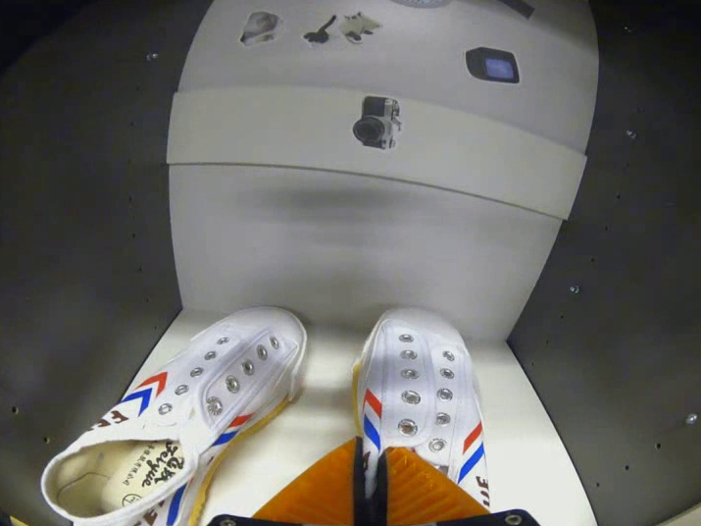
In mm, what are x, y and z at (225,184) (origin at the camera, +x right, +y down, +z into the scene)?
(-95, -71, 227)

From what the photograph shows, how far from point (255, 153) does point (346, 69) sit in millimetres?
96

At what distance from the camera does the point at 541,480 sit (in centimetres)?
14.5

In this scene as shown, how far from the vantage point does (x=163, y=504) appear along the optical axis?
0.267 ft

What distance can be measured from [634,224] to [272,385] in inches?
10.47

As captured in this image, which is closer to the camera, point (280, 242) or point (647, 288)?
point (647, 288)

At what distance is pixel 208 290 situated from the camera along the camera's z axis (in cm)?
27.3

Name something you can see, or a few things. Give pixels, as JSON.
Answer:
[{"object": "open shoe cabinet", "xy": [58, 264]}]

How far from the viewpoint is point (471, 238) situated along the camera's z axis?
0.806 feet

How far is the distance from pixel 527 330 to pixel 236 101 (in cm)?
33.3

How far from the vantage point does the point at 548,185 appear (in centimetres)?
21.9

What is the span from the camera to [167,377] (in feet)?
0.52

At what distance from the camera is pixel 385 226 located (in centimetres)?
24.4

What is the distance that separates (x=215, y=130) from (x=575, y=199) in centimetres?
29.2

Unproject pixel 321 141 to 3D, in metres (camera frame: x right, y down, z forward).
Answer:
(-0.022, -0.100, 0.214)

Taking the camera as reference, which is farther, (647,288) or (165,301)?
(165,301)

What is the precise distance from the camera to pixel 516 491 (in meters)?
0.14

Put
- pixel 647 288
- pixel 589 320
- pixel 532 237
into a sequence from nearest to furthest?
1. pixel 647 288
2. pixel 589 320
3. pixel 532 237
